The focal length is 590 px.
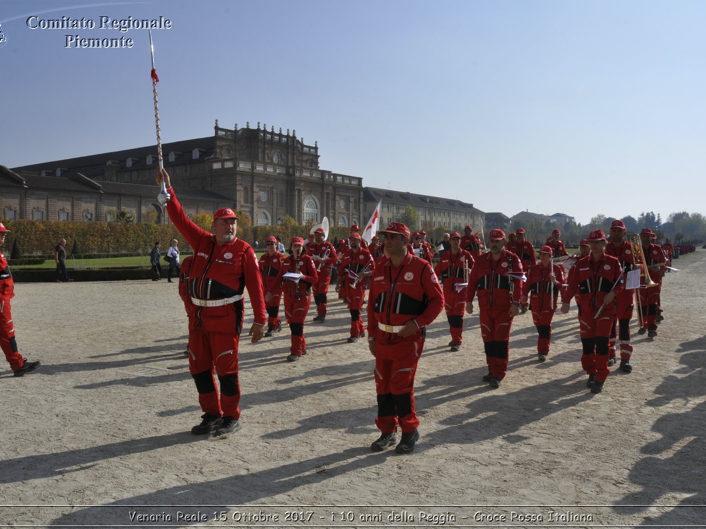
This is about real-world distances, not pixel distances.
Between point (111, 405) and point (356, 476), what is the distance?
3.59 metres

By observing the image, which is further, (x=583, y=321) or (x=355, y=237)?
(x=355, y=237)

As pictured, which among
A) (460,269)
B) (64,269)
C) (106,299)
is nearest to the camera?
(460,269)

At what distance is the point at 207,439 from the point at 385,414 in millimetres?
1770

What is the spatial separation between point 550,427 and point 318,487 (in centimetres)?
285

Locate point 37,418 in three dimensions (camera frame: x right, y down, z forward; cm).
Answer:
(-341, 167, 637)

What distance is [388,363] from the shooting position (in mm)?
5539

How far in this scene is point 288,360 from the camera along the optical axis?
9.63m

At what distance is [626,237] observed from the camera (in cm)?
1076

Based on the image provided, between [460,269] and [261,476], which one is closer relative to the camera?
[261,476]

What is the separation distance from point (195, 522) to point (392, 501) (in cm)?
140

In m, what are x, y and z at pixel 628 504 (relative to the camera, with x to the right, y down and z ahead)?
(2.03, 1.78, 4.29)

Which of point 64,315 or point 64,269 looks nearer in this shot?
point 64,315

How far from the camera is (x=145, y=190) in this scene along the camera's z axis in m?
75.9

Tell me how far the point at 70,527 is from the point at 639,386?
23.2 feet

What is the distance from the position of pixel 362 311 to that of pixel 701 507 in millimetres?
13371

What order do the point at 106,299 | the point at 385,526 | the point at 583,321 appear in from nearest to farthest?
the point at 385,526
the point at 583,321
the point at 106,299

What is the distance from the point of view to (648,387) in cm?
790

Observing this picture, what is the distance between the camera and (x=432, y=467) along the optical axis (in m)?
5.01

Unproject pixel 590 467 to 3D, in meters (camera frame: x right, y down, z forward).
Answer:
(2.05, 1.75, 5.03)

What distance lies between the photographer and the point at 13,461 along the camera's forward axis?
5096 millimetres

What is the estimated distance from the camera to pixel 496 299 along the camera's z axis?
8.16 m

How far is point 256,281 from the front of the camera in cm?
596
